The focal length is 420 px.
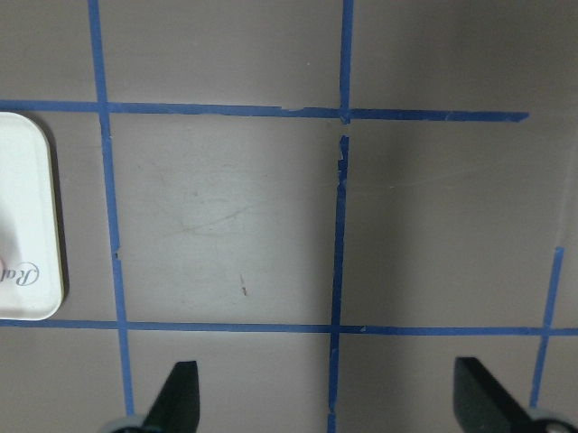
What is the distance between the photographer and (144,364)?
0.488 meters

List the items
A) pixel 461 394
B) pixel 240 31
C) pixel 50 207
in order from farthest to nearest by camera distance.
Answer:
pixel 50 207, pixel 240 31, pixel 461 394

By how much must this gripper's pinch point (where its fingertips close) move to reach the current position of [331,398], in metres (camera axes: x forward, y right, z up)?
(0.340, 0.036, -0.158)

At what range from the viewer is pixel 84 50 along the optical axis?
40.3 centimetres

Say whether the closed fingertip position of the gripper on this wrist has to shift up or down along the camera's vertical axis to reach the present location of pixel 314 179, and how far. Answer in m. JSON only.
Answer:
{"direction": "up", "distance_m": 0.098}

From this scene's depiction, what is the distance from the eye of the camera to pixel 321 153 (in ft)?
1.408

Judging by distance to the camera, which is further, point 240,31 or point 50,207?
point 50,207

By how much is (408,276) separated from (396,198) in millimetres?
90

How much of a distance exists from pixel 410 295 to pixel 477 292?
0.074 metres

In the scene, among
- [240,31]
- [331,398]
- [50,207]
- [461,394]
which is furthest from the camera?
[331,398]

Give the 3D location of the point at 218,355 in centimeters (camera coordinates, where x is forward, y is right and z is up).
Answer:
(48.6, -8.5, -16.0)

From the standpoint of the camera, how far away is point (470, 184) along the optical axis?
1.435 ft

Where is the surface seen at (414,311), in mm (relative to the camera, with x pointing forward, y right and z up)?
(473, 139, -106)

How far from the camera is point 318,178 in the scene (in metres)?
0.435

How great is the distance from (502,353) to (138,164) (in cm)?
45.9

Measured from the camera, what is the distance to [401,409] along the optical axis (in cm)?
50.4

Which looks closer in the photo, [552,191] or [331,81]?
[331,81]

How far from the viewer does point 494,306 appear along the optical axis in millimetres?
472

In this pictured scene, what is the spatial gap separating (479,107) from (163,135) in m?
0.318

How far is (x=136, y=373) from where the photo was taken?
1.613 ft

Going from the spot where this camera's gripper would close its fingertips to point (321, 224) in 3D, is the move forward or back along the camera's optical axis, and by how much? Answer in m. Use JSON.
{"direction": "forward", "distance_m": 0.287}

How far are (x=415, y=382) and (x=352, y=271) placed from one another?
0.530 ft

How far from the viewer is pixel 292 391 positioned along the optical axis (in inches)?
19.61

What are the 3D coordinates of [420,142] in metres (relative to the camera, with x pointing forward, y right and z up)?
(0.426, 0.131, 0.078)

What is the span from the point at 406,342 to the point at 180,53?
0.394 meters

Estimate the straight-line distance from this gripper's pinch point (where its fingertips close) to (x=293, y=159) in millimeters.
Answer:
295

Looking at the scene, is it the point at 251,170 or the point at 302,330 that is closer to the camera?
the point at 251,170
